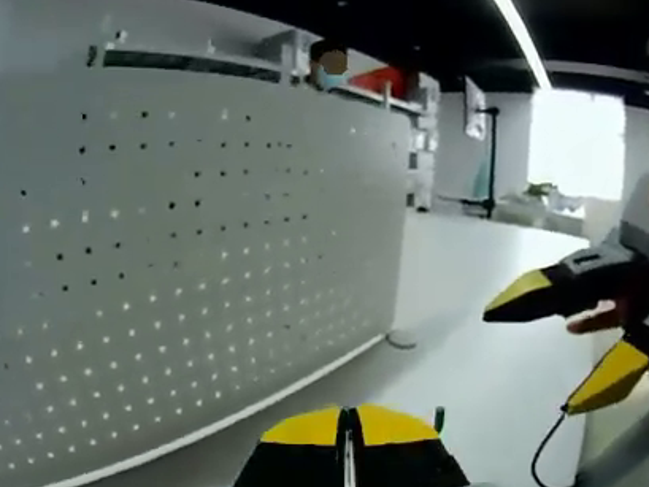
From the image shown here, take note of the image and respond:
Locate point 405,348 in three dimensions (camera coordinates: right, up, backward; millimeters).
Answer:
(134, -174, -532)

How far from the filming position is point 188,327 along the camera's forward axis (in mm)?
296

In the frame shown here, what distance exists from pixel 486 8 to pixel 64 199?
393.5cm

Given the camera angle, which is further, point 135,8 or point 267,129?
point 135,8

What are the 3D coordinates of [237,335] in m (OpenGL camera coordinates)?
(-0.093, -0.097, -0.341)

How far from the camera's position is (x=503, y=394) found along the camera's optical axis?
1.284 ft

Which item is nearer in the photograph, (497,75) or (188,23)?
(188,23)

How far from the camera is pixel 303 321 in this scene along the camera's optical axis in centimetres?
41.2

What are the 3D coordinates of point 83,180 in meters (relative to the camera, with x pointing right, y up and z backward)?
(-0.183, 0.048, -0.205)

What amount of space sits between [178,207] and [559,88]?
5.770 m

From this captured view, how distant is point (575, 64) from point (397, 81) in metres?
2.692

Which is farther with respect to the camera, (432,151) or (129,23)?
(432,151)

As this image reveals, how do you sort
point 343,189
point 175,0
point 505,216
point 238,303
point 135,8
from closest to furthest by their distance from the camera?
point 238,303 → point 343,189 → point 135,8 → point 175,0 → point 505,216

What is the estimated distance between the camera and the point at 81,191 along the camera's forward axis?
0.205 meters

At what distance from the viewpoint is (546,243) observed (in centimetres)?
132.4

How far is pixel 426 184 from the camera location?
14.845 ft

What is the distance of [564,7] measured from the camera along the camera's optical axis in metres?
2.176

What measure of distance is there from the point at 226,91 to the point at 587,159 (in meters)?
5.322

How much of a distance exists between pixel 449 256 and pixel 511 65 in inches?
179.01

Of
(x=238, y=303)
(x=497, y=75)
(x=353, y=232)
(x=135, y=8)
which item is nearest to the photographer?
(x=238, y=303)

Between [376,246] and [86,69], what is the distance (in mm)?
429

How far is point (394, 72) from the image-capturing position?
13.926 feet

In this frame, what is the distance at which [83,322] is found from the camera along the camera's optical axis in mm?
220
